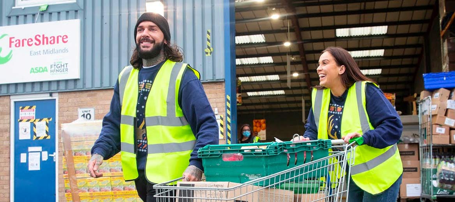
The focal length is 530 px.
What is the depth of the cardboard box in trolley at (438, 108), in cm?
1028.1
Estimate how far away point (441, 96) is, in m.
10.27
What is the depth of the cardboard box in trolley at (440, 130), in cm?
1032.8
